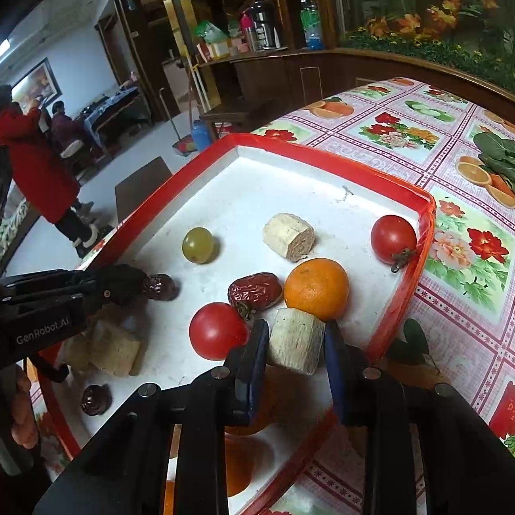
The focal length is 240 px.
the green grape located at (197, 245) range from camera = 16 centimetres.
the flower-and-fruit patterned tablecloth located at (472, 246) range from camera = 15 centimetres.
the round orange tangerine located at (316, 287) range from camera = 12 centimetres.
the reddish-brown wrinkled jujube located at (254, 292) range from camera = 13 centimetres.
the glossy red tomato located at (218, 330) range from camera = 11 centimetres.
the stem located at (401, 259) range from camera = 13 centimetres.
